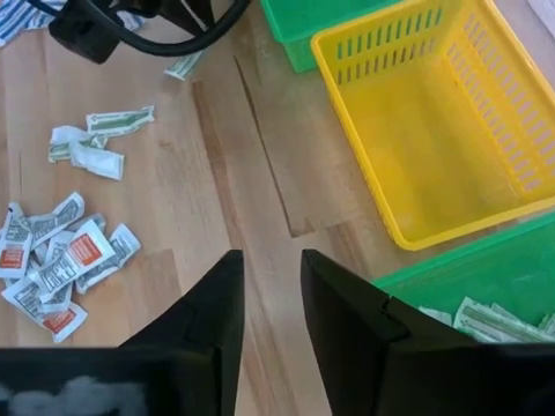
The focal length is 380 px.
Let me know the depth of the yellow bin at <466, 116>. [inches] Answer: 11.1in
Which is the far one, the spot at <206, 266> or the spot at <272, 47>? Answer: the spot at <272, 47>
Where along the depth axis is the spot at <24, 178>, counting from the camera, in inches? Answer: 12.1in
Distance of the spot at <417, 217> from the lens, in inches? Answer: 10.5in
